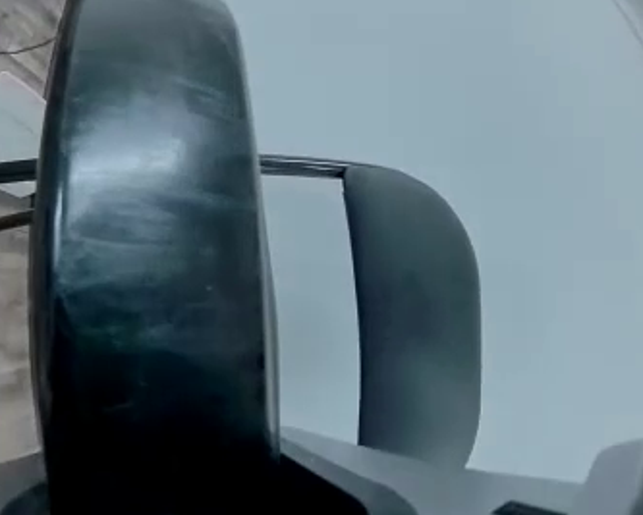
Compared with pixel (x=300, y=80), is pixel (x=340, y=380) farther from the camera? No
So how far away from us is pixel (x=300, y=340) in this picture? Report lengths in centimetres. 55.0 cm
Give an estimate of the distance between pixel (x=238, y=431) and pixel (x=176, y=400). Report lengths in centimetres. 1.9 cm
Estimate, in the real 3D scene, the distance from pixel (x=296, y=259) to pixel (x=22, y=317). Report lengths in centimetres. 70.1 cm
